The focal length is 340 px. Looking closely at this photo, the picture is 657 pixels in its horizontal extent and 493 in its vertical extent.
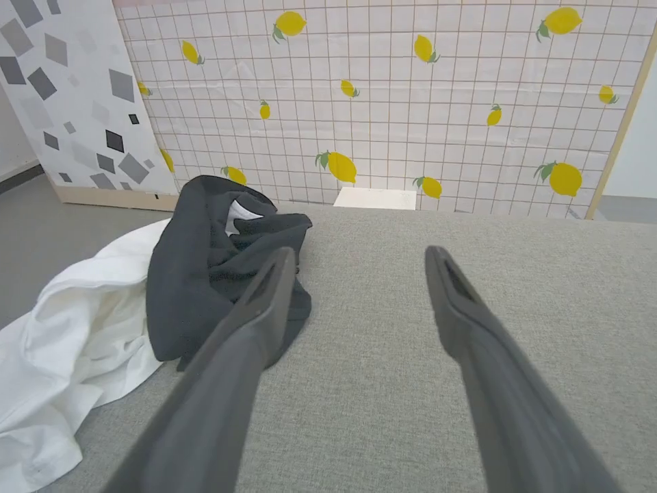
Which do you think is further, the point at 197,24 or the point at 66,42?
the point at 66,42

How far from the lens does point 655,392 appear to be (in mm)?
214

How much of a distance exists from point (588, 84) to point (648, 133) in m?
0.37

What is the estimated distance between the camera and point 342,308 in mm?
309

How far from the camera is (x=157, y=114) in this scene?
101.6 centimetres

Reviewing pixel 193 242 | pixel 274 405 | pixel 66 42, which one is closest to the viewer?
pixel 274 405

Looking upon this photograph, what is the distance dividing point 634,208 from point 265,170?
1182mm

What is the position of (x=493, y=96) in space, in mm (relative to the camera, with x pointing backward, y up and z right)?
(-766, 358, 390)

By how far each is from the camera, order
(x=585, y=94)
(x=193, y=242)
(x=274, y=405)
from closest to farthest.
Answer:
(x=274, y=405)
(x=193, y=242)
(x=585, y=94)

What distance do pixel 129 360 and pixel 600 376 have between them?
364mm

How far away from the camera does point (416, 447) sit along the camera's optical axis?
21.0 centimetres

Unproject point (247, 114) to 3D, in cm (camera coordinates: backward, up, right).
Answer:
(-94.9, 37.3, -22.9)

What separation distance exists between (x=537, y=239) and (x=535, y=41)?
57.7cm

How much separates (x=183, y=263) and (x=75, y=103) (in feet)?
3.73

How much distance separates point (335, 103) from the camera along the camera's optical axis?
2.855 ft

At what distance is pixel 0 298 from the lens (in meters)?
0.97

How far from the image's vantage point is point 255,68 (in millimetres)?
865

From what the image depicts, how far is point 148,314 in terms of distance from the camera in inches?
10.22

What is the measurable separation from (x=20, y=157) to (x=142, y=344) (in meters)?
1.81

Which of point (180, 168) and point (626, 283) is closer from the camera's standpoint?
point (626, 283)

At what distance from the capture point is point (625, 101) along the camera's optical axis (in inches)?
27.47

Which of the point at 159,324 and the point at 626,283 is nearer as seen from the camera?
the point at 159,324

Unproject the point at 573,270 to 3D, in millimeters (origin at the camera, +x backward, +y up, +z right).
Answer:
(-322, -24, 245)
